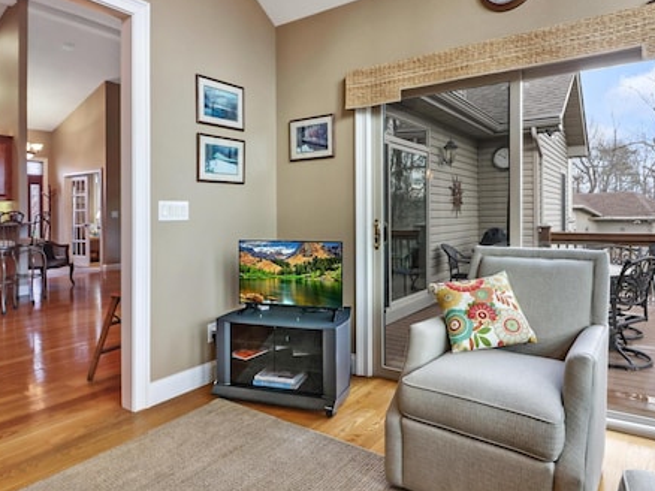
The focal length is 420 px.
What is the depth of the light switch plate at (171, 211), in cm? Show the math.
Endpoints: (157, 211), (189, 211)
Physical span ≈ 20.1 cm
Span in the image = 189 - 157 = 32 px
Depth = focal length × physical span / span in the image = 420 × 20.1 / 32 = 263.8 cm
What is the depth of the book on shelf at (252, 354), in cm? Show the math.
Endpoints: (231, 352), (267, 352)
Physical span ≈ 22.7 cm
Span in the image = 267 - 231 = 36 px
Depth = focal length × physical span / span in the image = 420 × 22.7 / 36 = 264.8 cm
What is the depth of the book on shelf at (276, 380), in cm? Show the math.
Endpoints: (253, 376), (304, 381)
Physical span ≈ 31.3 cm
Span in the image = √((304 - 253)² + (381 - 376)²) = 51 px
Depth = focal length × physical span / span in the image = 420 × 31.3 / 51 = 257.8 cm
